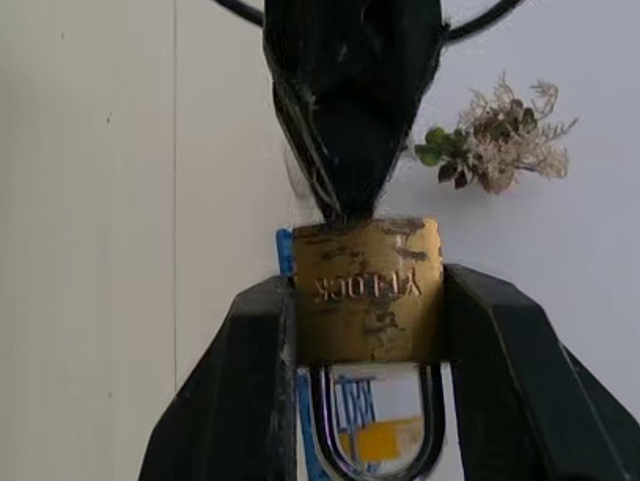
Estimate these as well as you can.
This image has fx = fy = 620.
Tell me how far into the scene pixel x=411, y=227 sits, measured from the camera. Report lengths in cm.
10.0 centimeters

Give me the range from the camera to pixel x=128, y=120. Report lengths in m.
0.324 meters

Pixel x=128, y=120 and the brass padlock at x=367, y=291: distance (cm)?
26.2 centimeters

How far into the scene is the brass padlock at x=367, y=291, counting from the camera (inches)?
3.8 inches

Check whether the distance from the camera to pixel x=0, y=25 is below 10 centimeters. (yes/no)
no

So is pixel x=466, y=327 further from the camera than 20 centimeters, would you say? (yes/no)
no

